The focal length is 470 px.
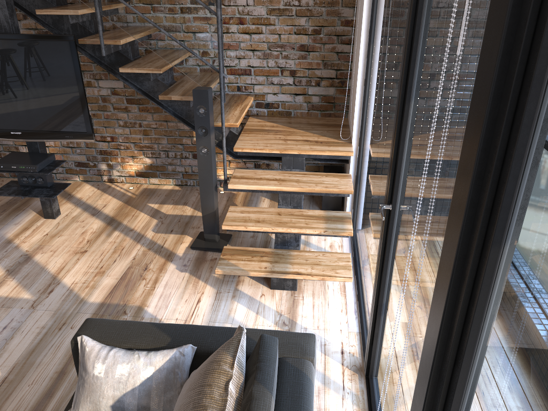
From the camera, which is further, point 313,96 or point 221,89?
point 313,96

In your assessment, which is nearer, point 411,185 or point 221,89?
point 411,185

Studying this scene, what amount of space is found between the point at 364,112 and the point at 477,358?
2.68 metres

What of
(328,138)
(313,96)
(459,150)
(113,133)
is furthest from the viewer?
(113,133)

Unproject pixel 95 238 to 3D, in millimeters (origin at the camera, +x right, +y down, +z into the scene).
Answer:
(-1419, 208, 3772)

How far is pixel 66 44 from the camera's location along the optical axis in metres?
3.22

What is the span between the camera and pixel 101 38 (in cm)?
313

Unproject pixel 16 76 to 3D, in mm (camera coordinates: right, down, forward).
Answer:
(-1828, -965, 3367)

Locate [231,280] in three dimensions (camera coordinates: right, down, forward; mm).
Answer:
(-290, 469, 3276)

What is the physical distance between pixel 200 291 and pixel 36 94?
6.08ft

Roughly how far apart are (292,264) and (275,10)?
2140mm

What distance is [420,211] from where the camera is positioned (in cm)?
156

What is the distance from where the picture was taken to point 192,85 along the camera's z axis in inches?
144

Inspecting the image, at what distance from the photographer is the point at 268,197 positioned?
14.7 ft

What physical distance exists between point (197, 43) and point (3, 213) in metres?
2.40

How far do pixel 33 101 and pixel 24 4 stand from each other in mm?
813

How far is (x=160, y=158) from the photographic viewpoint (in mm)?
4587

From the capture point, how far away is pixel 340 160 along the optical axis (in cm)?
391

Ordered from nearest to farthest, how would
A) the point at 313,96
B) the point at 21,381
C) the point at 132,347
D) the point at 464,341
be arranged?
the point at 464,341
the point at 132,347
the point at 21,381
the point at 313,96

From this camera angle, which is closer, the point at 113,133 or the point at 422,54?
the point at 422,54

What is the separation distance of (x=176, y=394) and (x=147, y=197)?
2918 millimetres

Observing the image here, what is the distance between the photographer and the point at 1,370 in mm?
2535

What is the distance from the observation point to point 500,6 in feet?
2.60
